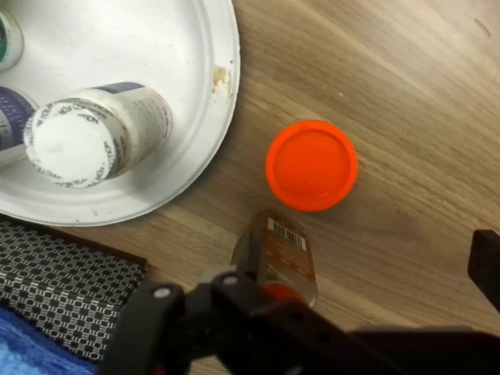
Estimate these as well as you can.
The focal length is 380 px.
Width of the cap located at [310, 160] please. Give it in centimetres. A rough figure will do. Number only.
5
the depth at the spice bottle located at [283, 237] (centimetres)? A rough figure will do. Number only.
24
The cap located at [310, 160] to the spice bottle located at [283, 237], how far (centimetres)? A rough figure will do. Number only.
6
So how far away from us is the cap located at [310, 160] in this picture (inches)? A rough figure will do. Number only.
8
